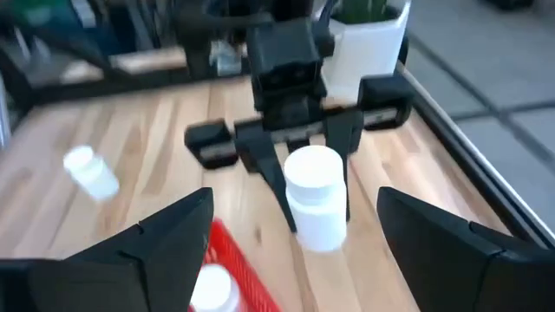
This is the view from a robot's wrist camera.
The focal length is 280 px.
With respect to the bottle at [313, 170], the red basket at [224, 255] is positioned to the left in the frame.
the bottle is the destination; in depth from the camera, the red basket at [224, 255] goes closer
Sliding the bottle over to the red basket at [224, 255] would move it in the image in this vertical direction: down.
